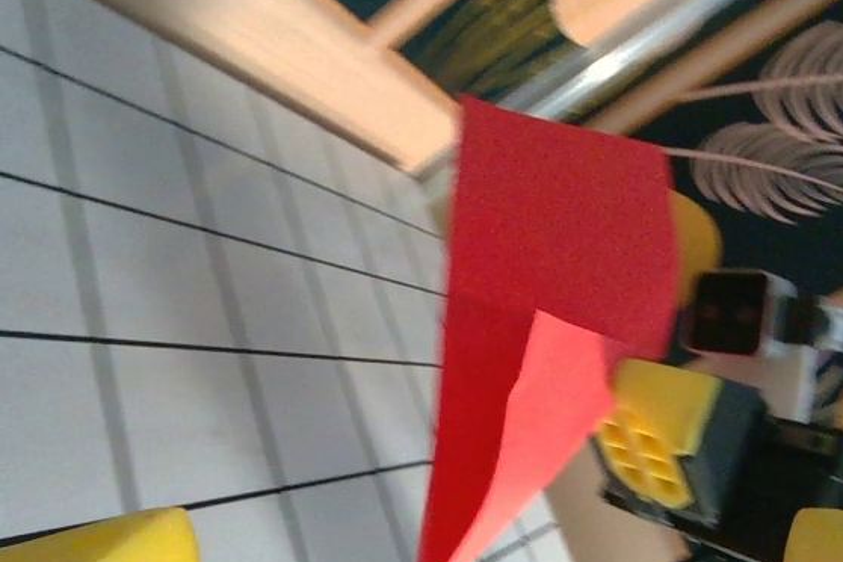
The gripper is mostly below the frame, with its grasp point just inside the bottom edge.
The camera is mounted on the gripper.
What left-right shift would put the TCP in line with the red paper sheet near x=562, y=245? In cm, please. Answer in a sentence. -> The lateral offset of the red paper sheet near x=562, y=245 from the gripper fingertips is 2.9 centimetres right.
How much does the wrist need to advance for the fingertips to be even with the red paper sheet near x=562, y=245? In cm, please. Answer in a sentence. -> In the pointing direction, the distance still to close between the jaws and the red paper sheet near x=562, y=245 is 14.9 centimetres.
